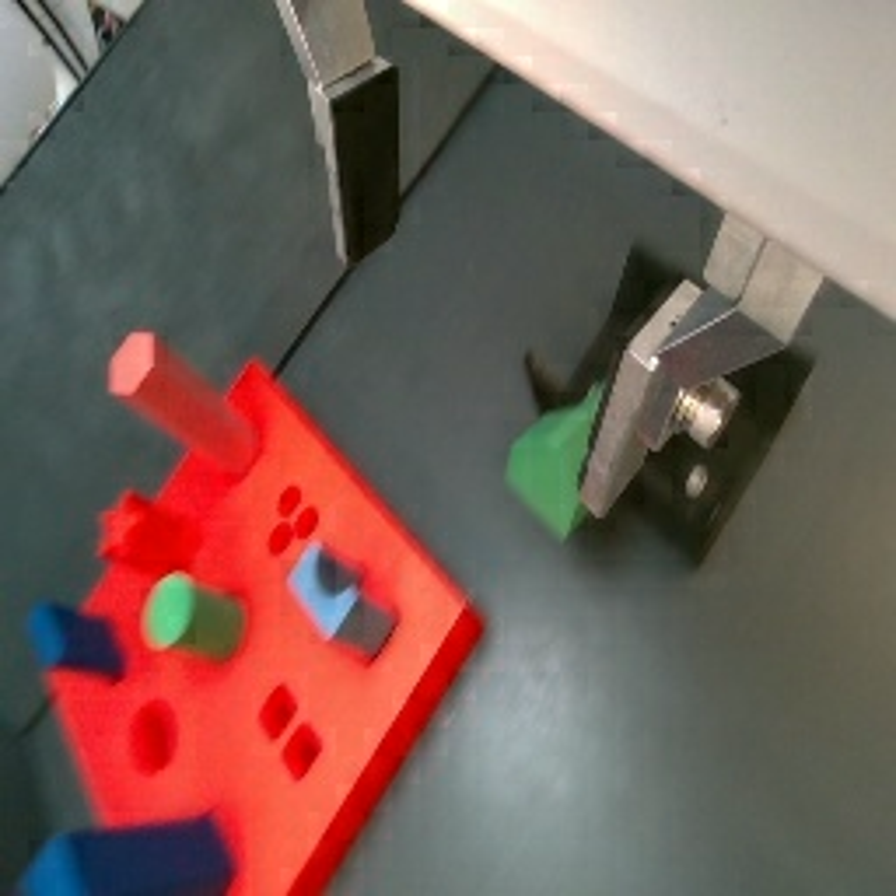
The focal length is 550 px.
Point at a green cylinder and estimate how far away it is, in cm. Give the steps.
Position in the image: (180, 614)
Opposite edges: (145, 607), (241, 624)
Apparent span = √((241 - 145)² + (624 - 607)²) = 97 px
Actual span ≈ 5.6 cm
Distance from the camera = focal length · actual span / apparent span = 550 · 5.6 / 97 = 31.8 cm
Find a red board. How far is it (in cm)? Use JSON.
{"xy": [292, 743], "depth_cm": 32.7}
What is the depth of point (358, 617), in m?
0.29
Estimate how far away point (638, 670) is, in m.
0.32
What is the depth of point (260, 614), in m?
0.35
